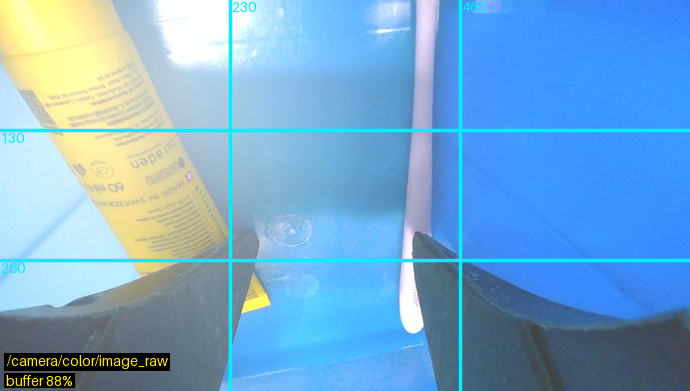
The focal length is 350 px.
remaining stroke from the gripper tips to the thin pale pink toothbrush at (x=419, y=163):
2.0cm
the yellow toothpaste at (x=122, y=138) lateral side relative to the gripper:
Left
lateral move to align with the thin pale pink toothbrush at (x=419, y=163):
Right by 3.6cm
